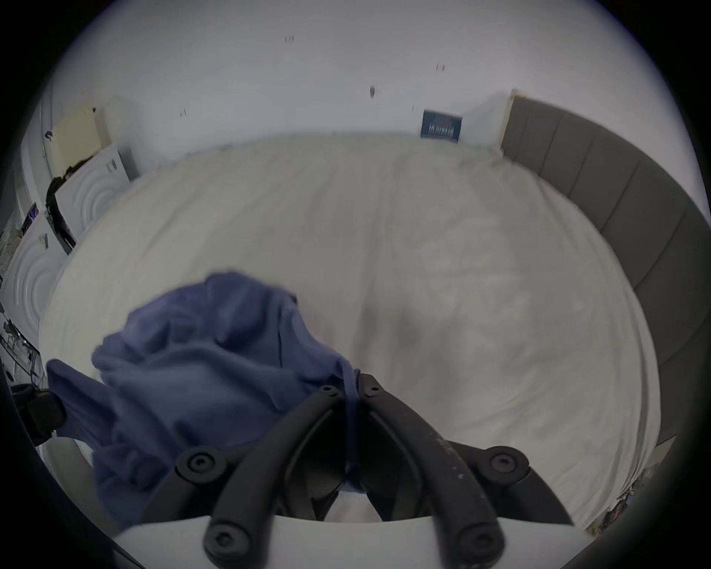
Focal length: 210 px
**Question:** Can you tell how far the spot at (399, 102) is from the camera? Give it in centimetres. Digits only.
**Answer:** 64.0

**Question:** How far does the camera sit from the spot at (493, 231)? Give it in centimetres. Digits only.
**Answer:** 25.6

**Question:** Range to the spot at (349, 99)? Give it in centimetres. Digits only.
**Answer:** 64.8

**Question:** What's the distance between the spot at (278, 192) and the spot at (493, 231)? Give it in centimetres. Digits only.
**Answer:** 34.9

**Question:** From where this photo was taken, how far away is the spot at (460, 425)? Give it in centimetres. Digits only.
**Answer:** 12.8

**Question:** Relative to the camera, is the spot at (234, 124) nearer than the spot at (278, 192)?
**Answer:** No

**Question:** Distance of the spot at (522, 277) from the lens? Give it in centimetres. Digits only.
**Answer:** 20.6

